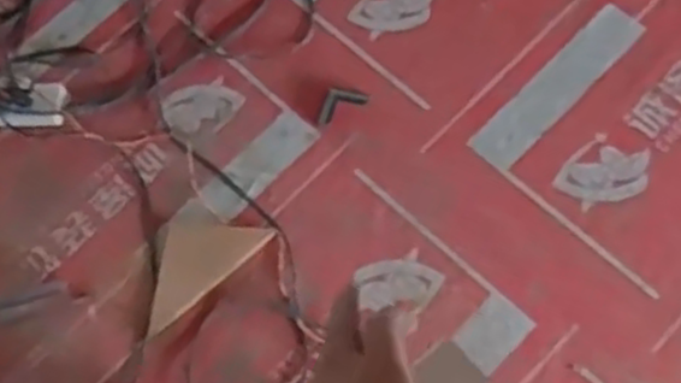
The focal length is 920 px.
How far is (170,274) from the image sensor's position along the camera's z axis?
1.66 metres

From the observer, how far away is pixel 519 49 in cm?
173.4

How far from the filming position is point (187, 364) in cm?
158.9

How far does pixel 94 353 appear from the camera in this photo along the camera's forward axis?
1.62 metres

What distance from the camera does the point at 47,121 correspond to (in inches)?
70.63

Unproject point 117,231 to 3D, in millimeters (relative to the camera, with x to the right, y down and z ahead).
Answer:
(-419, 76, 1723)

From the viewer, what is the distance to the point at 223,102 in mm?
1780

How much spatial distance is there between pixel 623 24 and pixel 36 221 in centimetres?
118.2

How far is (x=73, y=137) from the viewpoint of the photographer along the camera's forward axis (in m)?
1.79

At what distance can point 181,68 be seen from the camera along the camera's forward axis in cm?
183.5

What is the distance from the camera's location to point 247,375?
1.57 meters

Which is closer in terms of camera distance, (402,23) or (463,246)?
(463,246)

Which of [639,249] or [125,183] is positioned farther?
[125,183]

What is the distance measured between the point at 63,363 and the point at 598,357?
3.023 ft

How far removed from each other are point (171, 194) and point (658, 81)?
92.7 cm

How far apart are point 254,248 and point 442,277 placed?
0.34 meters

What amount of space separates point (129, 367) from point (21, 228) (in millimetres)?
378

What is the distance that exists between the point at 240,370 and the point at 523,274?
51.8cm

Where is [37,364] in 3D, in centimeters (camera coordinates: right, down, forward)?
(-52.9, 30.2, 160.6)

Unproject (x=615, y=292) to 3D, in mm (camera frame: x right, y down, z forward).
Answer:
(470, 171, 1565)

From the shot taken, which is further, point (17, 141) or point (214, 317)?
point (17, 141)
